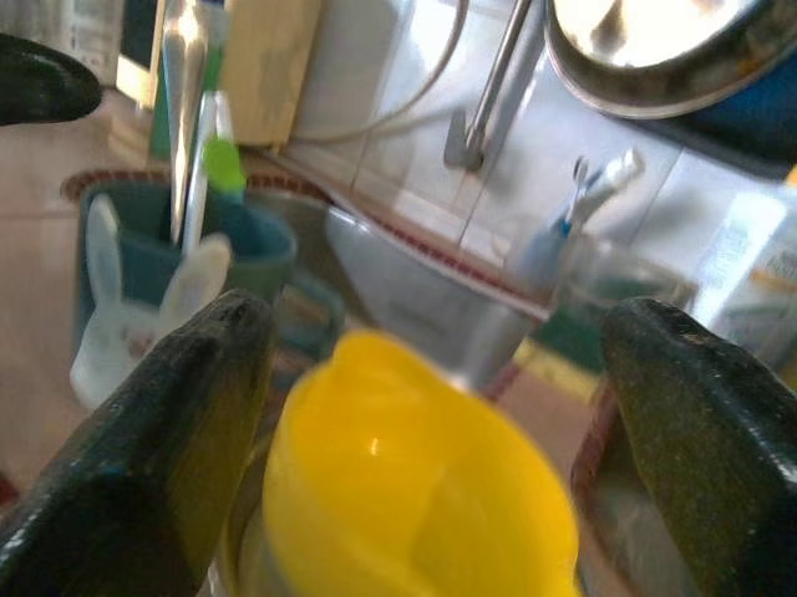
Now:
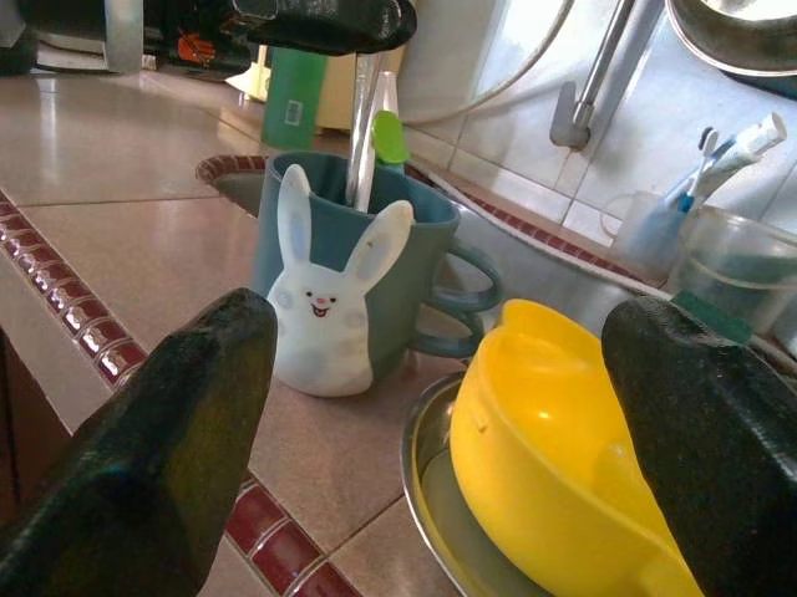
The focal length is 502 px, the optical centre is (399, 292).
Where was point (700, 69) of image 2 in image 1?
[575, 102]
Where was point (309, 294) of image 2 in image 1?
[123, 332]
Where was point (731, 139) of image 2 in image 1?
[600, 170]
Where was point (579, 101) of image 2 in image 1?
[471, 127]
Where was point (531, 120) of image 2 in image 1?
[429, 142]
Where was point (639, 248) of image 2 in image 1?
[526, 268]
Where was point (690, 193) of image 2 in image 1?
[568, 219]
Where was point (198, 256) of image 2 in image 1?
[41, 283]
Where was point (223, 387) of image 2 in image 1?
on the gripper
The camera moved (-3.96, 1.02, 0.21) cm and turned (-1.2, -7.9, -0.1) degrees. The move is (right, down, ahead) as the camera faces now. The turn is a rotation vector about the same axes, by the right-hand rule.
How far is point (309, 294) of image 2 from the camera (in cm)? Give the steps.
Match in image 1: (123, 332)
Lens distortion: small
Corrected for the turn = (123, 332) rotated by (1.2, 7.9, 0.1) degrees = (208, 319)
Parallax in x = 208 - 309 = -101 px
Pixels from centre = 208 - 399 = -191 px
Depth = (focal length * move right - pixels from centre * move ahead) / parallax = (502 * (-3.96) - (-191) * 0.21) / (-101) = (-1987.92 - (-40.11)) / (-101) = -1947.81 / (-101) = 19.3 cm
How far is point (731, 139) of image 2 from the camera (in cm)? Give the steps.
Match in image 1: (600, 170)
Lens distortion: small
Corrected for the turn = (600, 170) rotated by (1.2, 7.9, 0.1) degrees = (687, 150)
Parallax in x = 687 - 731 = -44 px
Pixels from centre = 687 - 399 = 288 px
Depth = (focal length * move right - pixels from centre * move ahead) / parallax = (502 * (-3.96) - 288 * 0.21) / (-44) = (-1987.92 - 60.48) / (-44) = -2048.4 / (-44) = 46.6 cm
